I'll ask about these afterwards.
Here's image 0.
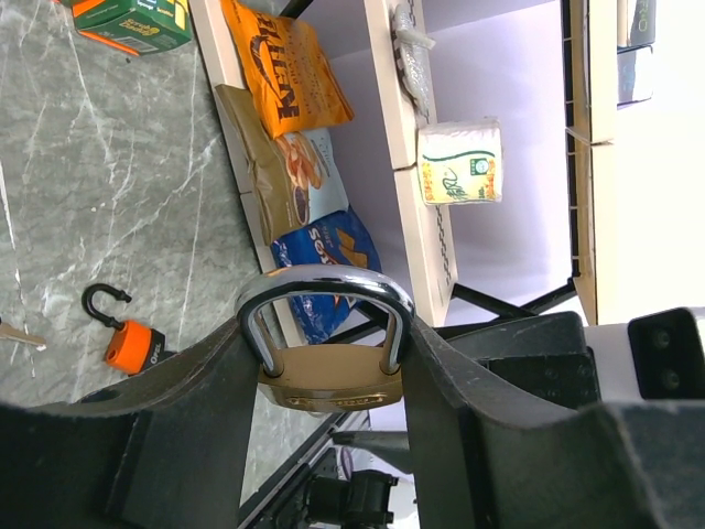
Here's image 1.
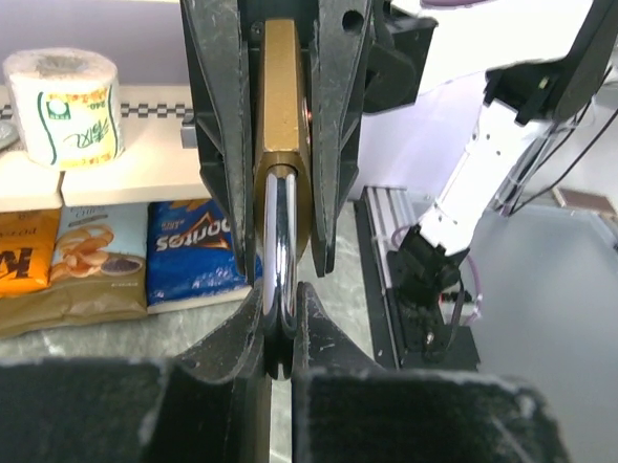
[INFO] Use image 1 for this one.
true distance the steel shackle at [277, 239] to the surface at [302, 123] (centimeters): 4
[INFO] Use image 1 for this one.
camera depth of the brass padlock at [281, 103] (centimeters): 11
